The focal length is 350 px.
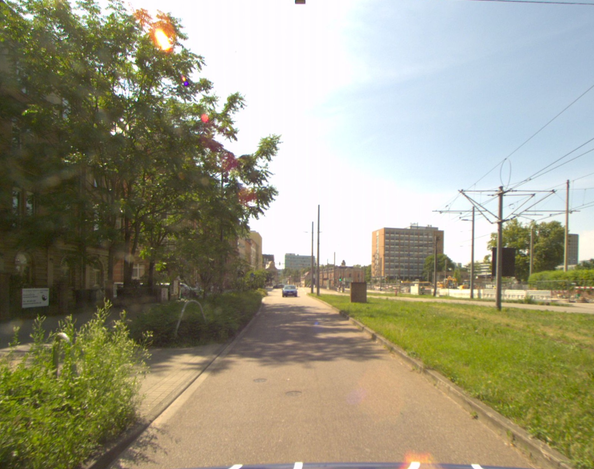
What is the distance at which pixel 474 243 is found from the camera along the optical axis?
121 ft

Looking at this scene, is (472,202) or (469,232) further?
(469,232)

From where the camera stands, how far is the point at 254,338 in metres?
10.2

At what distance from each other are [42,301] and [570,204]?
49900mm

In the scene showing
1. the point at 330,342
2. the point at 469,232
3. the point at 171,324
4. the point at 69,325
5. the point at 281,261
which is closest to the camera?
the point at 171,324

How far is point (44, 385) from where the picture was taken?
3395 millimetres

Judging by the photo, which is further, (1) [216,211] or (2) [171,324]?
(1) [216,211]

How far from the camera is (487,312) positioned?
765 inches

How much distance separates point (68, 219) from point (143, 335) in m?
7.88

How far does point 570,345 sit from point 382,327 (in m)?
5.23

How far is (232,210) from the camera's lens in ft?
61.2

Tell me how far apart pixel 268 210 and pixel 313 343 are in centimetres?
1331

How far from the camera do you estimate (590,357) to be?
769cm

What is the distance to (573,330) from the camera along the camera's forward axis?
12.4 m

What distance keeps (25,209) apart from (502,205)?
27982mm

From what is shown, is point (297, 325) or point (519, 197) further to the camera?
point (519, 197)

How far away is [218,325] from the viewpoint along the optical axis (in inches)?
366

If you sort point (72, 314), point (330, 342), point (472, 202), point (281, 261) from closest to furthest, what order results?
point (330, 342) → point (72, 314) → point (472, 202) → point (281, 261)

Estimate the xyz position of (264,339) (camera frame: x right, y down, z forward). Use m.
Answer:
(-0.97, 3.16, 9.99)

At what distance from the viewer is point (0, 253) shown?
18.6 metres

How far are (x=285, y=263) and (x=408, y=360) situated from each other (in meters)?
61.9

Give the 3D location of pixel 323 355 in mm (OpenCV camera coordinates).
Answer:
(640, 2926, 7997)

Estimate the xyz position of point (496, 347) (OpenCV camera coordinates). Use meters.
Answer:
(5.04, 2.86, 8.31)
